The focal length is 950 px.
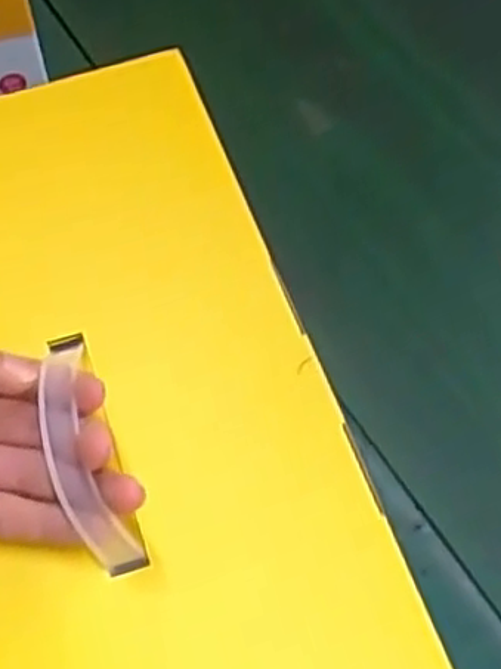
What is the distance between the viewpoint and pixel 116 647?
351 millimetres

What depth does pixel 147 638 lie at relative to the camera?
0.351m

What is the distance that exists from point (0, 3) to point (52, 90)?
28.4 centimetres

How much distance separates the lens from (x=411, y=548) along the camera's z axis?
0.608 metres

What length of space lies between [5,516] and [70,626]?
4.8 centimetres

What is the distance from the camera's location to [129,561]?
35.5 centimetres

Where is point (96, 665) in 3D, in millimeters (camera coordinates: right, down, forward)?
(-57, 123, 350)

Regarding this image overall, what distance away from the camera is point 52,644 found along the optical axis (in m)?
0.352

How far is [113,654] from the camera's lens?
350mm

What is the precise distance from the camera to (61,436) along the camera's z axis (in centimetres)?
35.8

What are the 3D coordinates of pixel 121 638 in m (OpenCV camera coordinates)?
(-0.048, 0.113, 0.351)

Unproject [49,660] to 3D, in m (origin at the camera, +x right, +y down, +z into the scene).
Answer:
(-0.075, 0.122, 0.350)

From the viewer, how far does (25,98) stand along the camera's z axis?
18.99 inches

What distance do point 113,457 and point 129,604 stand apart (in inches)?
2.29

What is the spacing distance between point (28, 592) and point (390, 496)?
12.09 inches

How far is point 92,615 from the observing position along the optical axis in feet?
1.158
